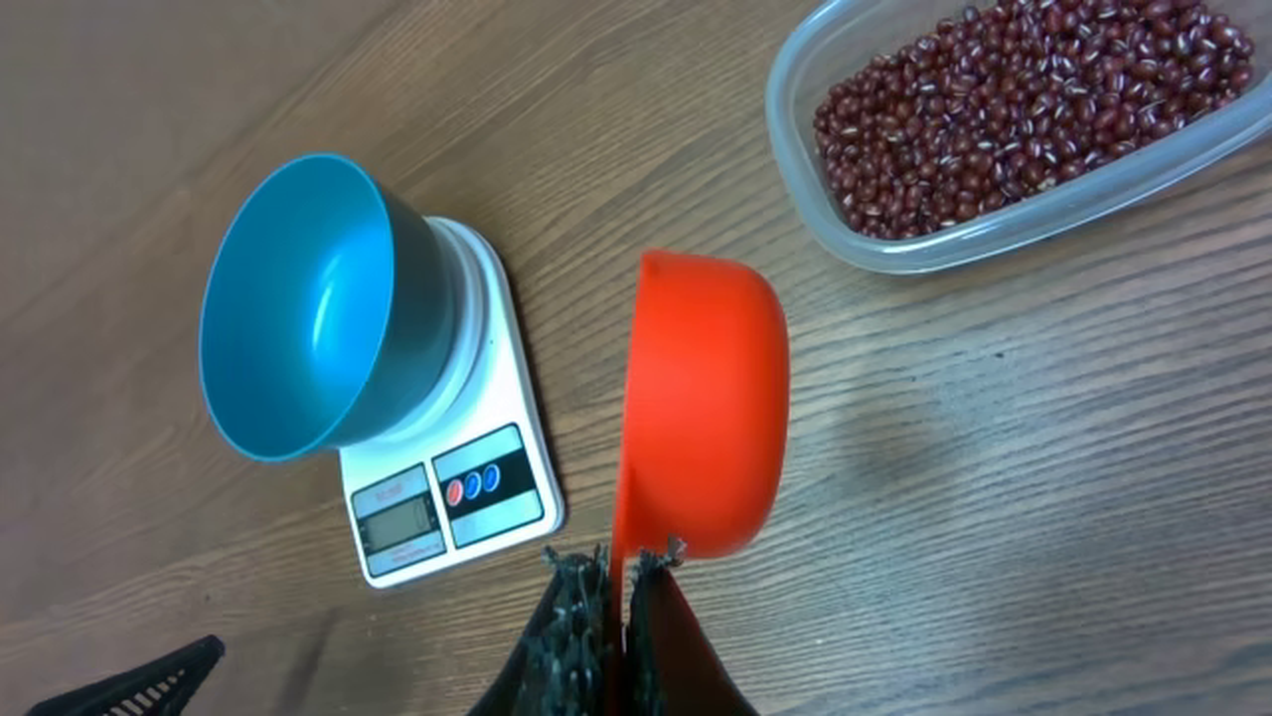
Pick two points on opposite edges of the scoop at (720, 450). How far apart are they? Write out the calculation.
Real span ≈ 2.8 cm
Endpoints: (623, 441), (781, 456)
Apparent span = sqrt((781 - 623)^2 + (456 - 441)^2) = 159 px
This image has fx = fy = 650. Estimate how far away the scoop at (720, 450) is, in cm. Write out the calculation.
Depth = focal length * real span / apparent span = 650 * 2.8 / 159 = 11.4 cm
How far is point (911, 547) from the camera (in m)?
0.271
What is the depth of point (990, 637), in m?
0.252
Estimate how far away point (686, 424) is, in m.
0.106
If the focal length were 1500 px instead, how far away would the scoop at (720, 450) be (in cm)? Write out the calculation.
Depth = focal length * real span / apparent span = 1500 * 2.8 / 159 = 26.4 cm
